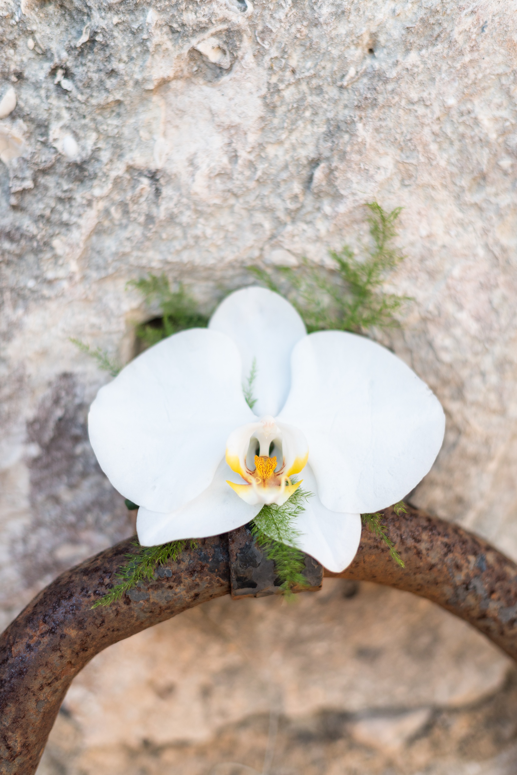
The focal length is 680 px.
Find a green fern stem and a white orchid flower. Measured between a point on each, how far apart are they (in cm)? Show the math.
Green fern stem: pixel (143, 567), depth ≈ 18.7 cm
White orchid flower: pixel (284, 433), depth ≈ 19.2 cm
Difference across the image ≈ 5.4 cm
Depth difference = 19.2 - 18.7 = 0.5 cm
Total distance = √(difference across the image² + depth difference²) = √(5.4² + 0.5²) = 5.4 cm
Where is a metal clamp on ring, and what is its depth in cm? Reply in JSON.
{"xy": [262, 569], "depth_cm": 18.4}
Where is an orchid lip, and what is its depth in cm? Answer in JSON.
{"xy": [266, 460], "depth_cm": 19.0}
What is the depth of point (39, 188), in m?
0.20
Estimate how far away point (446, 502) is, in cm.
24.3
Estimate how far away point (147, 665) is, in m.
0.25
